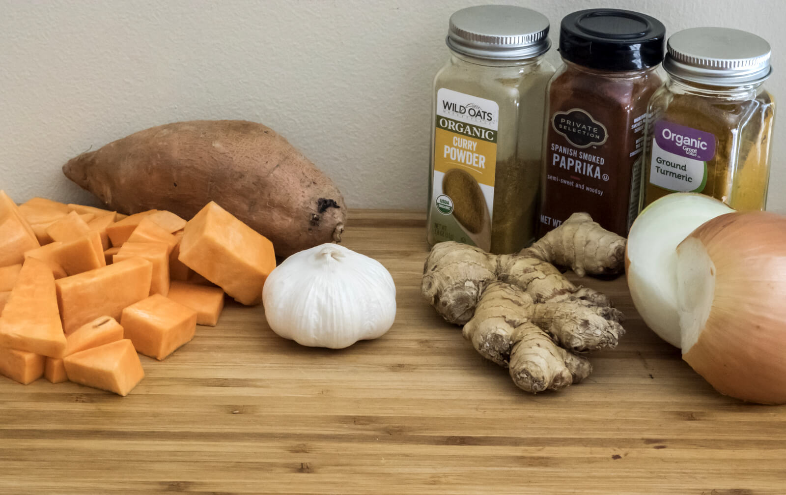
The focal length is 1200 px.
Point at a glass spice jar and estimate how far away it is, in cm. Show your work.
Pixel: (598, 117)
Edge pixels: (582, 210), (617, 10)
Apparent size = sqrt((617 - 582)^2 + (210 - 10)^2) = 203 px
Physical size: about 8.6 cm
Depth = focal length * physical size / apparent size = 1200 * 8.6 / 203 = 50.8 cm
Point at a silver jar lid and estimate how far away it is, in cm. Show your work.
Pixel: (717, 57)
Edge pixels: (666, 53), (769, 61)
Apparent size = sqrt((769 - 666)^2 + (61 - 53)^2) = 103 px
Physical size: about 4.2 cm
Depth = focal length * physical size / apparent size = 1200 * 4.2 / 103 = 48.9 cm
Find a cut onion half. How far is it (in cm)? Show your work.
Pixel: (662, 256)
Edge pixels: (647, 325), (680, 193)
Apparent size = sqrt((680 - 647)^2 + (325 - 193)^2) = 136 px
Physical size: about 5.5 cm
Depth = focal length * physical size / apparent size = 1200 * 5.5 / 136 = 48.5 cm
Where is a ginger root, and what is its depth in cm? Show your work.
Pixel: (532, 301)
Edge pixels: (422, 292), (622, 314)
Apparent size = sqrt((622 - 422)^2 + (314 - 292)^2) = 201 px
Physical size: about 8.2 cm
Depth = focal length * physical size / apparent size = 1200 * 8.2 / 201 = 49.0 cm
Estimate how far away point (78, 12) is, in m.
0.555
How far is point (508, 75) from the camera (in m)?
0.515
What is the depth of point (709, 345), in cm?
44.5
